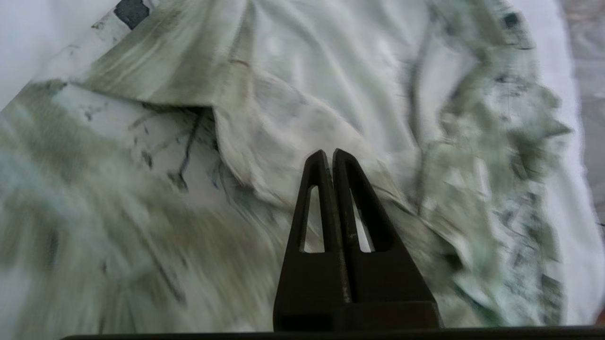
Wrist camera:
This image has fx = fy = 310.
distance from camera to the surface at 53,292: 11.4 centimetres
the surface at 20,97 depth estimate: 11.8 centimetres
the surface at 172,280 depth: 13.1 centimetres
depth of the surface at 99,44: 13.2 centimetres
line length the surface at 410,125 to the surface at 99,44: 18.2 centimetres
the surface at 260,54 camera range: 16.4 centimetres
